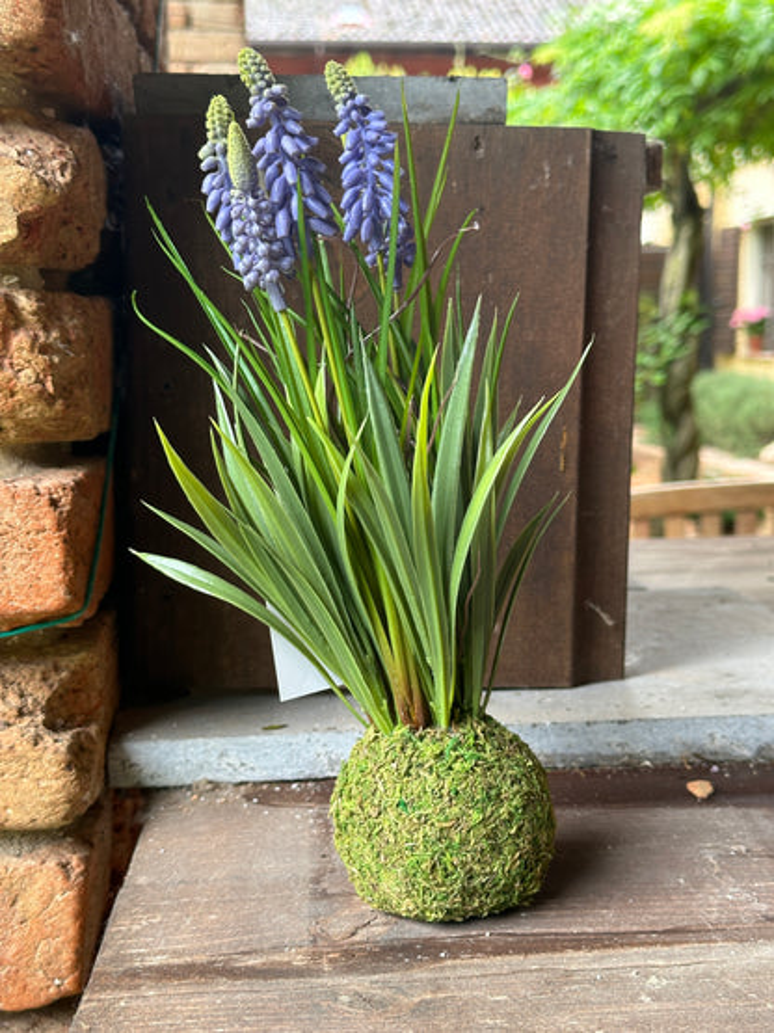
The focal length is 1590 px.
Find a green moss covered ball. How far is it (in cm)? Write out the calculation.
Location: (443, 821)
Edges: (332, 812), (553, 829)
Size in pixels = √((553 − 332)² + (829 − 812)²) = 222 px
Real size ≈ 8.7 cm
Depth = focal length × real size / size in pixels = 1590 × 8.7 / 222 = 62.3 cm
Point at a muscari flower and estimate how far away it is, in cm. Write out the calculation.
Location: (367, 174)
Edges: (335, 62), (395, 285)
Size in pixels = √((395 − 335)² + (285 − 62)²) = 231 px
Real size ≈ 8.8 cm
Depth = focal length × real size / size in pixels = 1590 × 8.8 / 231 = 60.6 cm
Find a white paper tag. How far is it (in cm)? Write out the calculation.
Location: (294, 670)
Edges: (270, 628), (311, 695)
Size in pixels = √((311 − 270)² + (695 − 628)²) = 79 px
Real size ≈ 3.4 cm
Depth = focal length × real size / size in pixels = 1590 × 3.4 / 79 = 68.4 cm
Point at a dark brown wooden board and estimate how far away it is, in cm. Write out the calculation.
Location: (508, 255)
Edges: (123, 529), (637, 272)
Size in pixels = √((637 − 123)² + (529 − 272)²) = 575 px
Real size ≈ 29.0 cm
Depth = focal length × real size / size in pixels = 1590 × 29.0 / 575 = 80.2 cm
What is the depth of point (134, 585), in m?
0.81
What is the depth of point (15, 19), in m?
0.66
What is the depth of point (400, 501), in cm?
61.2
